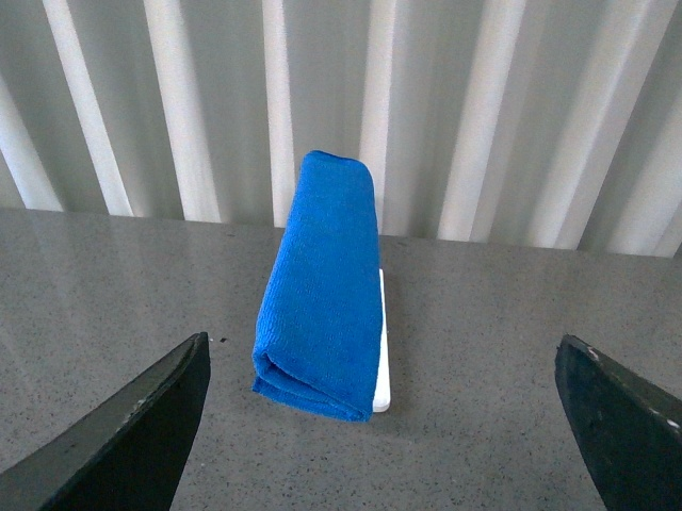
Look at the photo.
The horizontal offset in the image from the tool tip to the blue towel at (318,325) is 2.5 cm left.
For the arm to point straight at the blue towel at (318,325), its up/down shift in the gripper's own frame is 12.4 cm down.
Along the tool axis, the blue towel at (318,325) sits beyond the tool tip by 16.6 cm.
